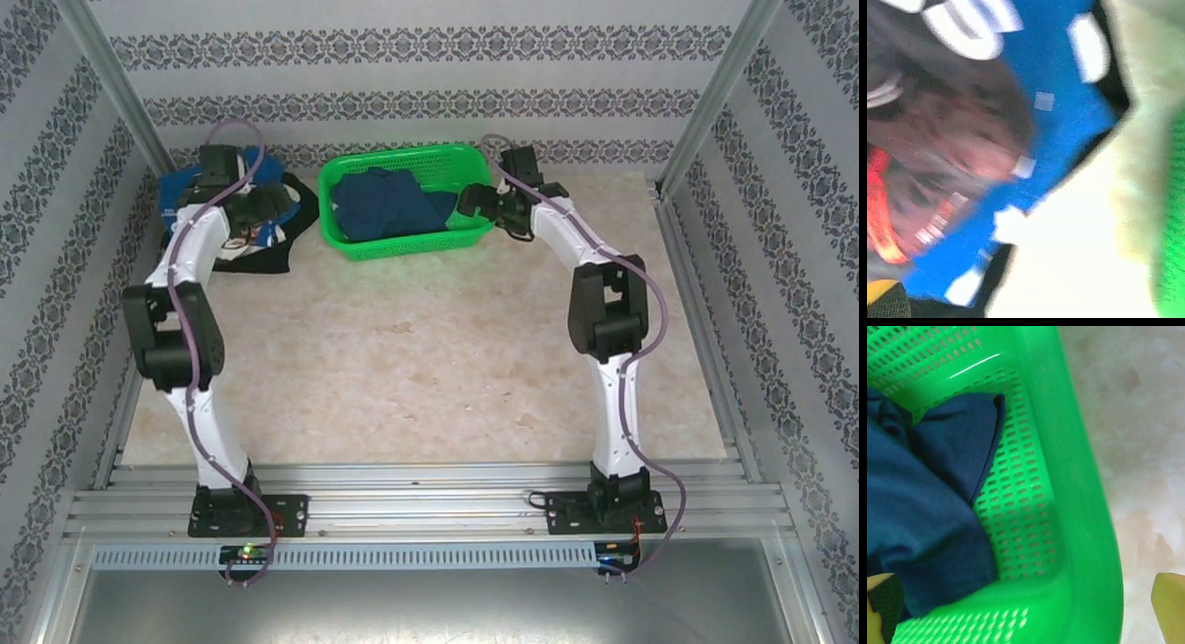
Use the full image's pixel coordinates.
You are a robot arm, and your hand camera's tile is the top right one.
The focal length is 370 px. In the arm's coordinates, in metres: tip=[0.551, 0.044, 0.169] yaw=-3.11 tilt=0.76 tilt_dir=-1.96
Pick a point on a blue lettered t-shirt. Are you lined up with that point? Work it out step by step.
Blue lettered t-shirt: at (1040, 23)
Going straight down, the gripper lands at: (980, 270)
Gap right in the picture ~ 0.001 m
Gap up in the picture ~ 0.100 m
Picture right, in the arm's axes = (cos(yaw), sin(yaw)) = (cos(-3.11), sin(-3.11)) = (-1.000, -0.032)
Picture up, in the arm's axes = (-sin(yaw), cos(yaw)) = (0.032, -1.000)
Move = gap right * picture right + gap up * picture up = 0.001 * (-1.000, -0.032) + 0.100 * (0.032, -1.000) = (0.002, -0.100) m
New position = tip + move = (0.551, 0.044) + (0.002, -0.100) = (0.553, -0.056) m
Distance to move = sqrt(0.002**2 + (-0.100)**2) = 0.100 m
Lined up (within 0.02 m)? 0.100 >= 0.02, so no
